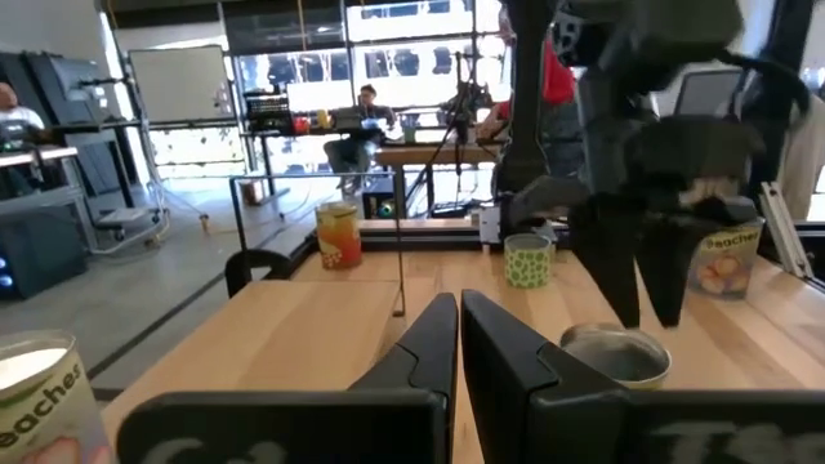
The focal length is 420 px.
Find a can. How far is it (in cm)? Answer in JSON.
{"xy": [337, 213], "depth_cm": 63.8}
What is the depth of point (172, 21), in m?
3.992
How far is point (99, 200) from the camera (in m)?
3.535
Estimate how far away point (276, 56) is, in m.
3.922
